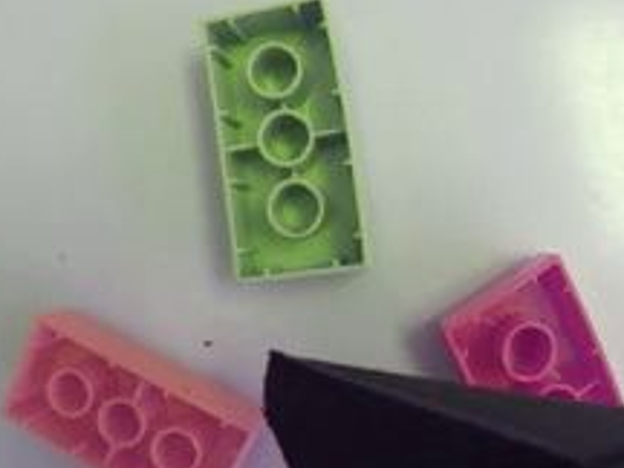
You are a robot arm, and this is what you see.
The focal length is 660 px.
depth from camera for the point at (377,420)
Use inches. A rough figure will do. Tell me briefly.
The point at (377,420) lies at roughly 3 inches from the camera.
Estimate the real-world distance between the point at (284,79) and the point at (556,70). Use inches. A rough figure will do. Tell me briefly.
The estimated distance from the point at (556,70) to the point at (284,79) is 3 inches.
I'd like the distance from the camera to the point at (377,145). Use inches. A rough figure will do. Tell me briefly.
Measured from the camera, the point at (377,145) is 7 inches away.
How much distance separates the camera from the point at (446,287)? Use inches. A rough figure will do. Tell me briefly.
Seen from the camera, the point at (446,287) lies at a depth of 6 inches.
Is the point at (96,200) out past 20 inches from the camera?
No
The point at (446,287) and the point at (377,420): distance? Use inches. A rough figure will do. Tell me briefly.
A string stretched from the point at (446,287) to the point at (377,420) would measure 3 inches.
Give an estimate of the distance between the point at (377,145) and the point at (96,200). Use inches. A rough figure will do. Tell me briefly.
The distance separating the point at (377,145) and the point at (96,200) is roughly 3 inches.
